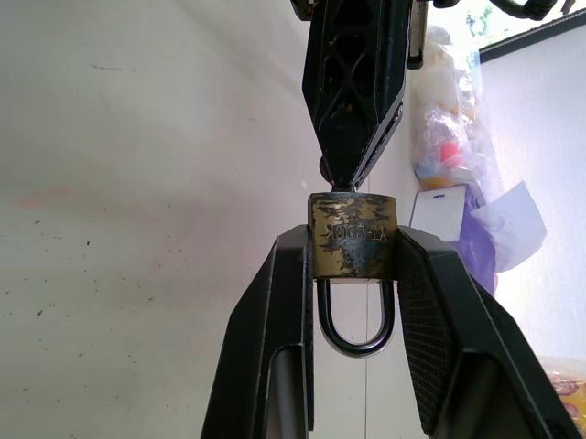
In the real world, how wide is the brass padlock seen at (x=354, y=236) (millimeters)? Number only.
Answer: 23
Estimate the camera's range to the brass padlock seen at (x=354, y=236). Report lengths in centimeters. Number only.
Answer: 9.6
